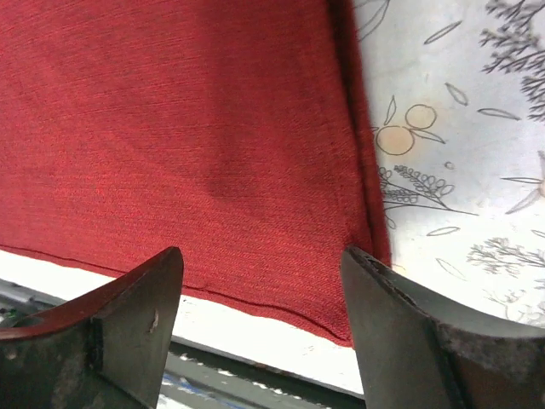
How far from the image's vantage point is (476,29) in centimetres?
9.1

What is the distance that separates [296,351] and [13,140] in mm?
223

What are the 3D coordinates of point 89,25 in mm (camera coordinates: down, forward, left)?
(-70, 142, 72)

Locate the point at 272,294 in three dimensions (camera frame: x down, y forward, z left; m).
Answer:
(0.048, 0.198, 0.000)

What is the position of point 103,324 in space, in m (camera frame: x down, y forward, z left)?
(0.025, 0.076, 0.035)

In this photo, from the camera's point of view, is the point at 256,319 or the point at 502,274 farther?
the point at 256,319

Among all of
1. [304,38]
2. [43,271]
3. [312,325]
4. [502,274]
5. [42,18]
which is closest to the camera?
[304,38]

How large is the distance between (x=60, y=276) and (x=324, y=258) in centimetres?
30.0

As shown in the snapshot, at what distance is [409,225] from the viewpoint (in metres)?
0.135

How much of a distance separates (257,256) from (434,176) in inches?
3.75

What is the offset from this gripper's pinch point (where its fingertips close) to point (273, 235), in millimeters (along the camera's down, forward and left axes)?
(-6, 20, -5)

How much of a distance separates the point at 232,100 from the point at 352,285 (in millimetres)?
79

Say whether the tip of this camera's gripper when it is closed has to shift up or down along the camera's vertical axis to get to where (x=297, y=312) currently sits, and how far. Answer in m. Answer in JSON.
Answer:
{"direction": "down", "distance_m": 0.037}

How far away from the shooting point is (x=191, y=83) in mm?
138

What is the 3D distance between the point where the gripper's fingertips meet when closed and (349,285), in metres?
0.037

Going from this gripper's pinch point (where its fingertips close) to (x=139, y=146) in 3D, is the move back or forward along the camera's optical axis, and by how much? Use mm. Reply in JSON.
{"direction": "forward", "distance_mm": 25}

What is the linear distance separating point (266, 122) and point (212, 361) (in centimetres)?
24.7

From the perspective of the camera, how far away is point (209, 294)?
9.09 inches

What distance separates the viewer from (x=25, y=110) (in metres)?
0.200

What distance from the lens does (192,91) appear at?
0.140 m

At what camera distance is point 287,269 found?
0.179 m

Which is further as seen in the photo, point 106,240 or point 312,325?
point 106,240

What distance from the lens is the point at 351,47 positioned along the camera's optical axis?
0.346ft

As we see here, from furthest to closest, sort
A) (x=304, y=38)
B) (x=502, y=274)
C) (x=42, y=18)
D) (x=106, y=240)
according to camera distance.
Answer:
(x=106, y=240) > (x=42, y=18) > (x=502, y=274) > (x=304, y=38)

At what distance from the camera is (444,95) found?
103 millimetres

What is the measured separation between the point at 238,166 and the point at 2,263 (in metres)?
0.415
